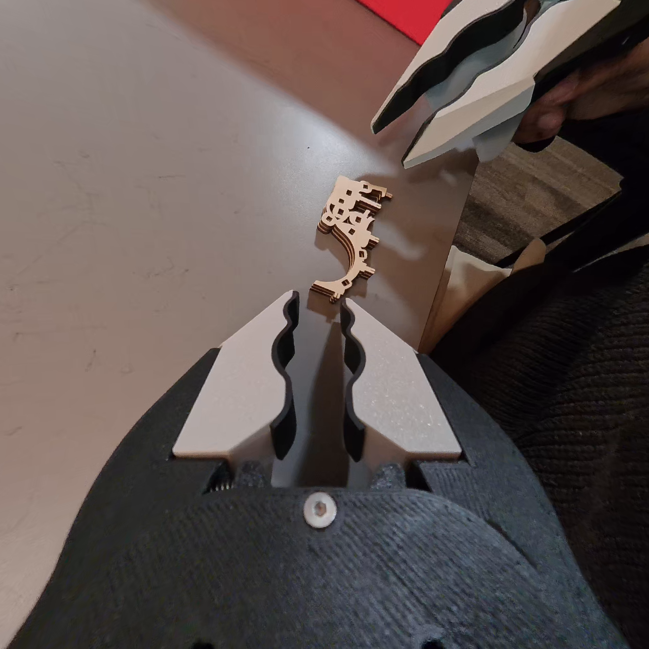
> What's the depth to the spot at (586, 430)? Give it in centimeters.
14.2 centimeters.
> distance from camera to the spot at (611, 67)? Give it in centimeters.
14.1 centimeters.
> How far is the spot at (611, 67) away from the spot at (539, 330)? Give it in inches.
5.7 inches.
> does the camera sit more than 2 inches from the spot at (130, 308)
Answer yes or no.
Yes.
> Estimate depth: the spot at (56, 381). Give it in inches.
4.8 inches.
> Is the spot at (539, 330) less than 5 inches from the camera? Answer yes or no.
No.
